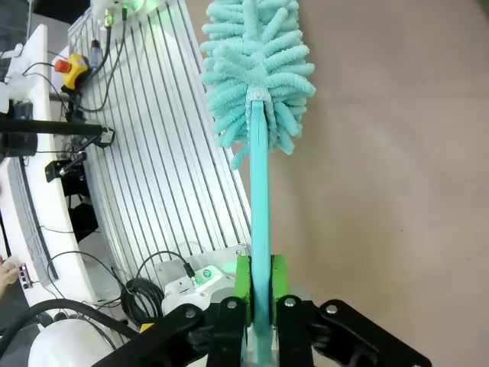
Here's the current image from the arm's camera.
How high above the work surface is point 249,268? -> around 21.7 cm
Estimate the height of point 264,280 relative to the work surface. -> around 21.9 cm
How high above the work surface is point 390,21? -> around 0.0 cm
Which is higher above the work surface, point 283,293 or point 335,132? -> point 283,293
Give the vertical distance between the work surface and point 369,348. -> around 25.0 cm
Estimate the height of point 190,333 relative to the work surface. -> around 25.9 cm
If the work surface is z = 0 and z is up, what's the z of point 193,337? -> around 25.7 cm
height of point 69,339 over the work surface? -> around 21.4 cm
